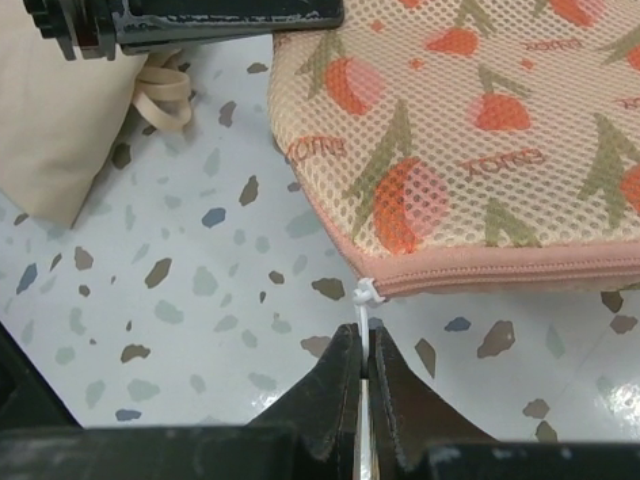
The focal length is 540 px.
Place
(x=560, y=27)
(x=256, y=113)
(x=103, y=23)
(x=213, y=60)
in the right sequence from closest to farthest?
(x=103, y=23) → (x=560, y=27) → (x=256, y=113) → (x=213, y=60)

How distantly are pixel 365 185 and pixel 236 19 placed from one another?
3.05 inches

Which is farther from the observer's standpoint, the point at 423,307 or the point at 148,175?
the point at 148,175

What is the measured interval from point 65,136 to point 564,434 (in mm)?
320

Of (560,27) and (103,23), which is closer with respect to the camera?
(103,23)

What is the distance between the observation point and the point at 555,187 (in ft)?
0.448

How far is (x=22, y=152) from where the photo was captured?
1.140 ft

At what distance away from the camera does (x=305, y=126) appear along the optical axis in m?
0.164

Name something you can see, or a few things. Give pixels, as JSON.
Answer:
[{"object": "pink zipper band", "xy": [576, 269]}]

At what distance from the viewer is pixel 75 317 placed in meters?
0.329

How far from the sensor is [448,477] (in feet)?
0.103

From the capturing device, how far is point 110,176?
1.197ft

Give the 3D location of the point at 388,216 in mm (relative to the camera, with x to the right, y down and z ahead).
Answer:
(18, -6, 137)

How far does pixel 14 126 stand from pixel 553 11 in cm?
32.2

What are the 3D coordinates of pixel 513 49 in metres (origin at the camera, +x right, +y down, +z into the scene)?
(0.068, -0.067, 0.187)

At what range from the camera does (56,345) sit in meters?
0.326

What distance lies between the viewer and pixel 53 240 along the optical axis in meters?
0.362

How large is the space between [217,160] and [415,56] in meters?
0.179
